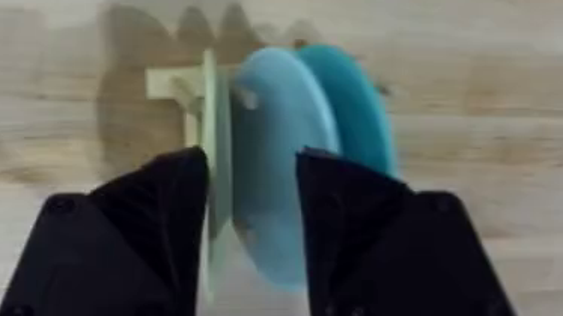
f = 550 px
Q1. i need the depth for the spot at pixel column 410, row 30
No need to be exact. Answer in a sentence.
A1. The camera sees the spot at pixel column 410, row 30 at a depth of 34 cm.

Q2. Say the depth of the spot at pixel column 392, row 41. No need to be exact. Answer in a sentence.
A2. The camera sees the spot at pixel column 392, row 41 at a depth of 34 cm.

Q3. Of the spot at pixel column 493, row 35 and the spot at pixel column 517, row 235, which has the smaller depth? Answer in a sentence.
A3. Of the spot at pixel column 493, row 35 and the spot at pixel column 517, row 235, the one in front from the camera's view is the spot at pixel column 493, row 35.

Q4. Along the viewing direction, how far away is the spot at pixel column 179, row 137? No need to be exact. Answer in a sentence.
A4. The distance between the lens and the spot at pixel column 179, row 137 is 31 cm.

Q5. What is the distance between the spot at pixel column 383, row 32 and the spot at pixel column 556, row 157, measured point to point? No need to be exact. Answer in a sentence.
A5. The real-world distance between the spot at pixel column 383, row 32 and the spot at pixel column 556, row 157 is approximately 17 cm.

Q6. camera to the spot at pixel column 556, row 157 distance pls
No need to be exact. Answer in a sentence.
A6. The spot at pixel column 556, row 157 is at a depth of 41 cm.

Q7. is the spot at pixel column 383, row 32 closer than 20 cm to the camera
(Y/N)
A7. N.

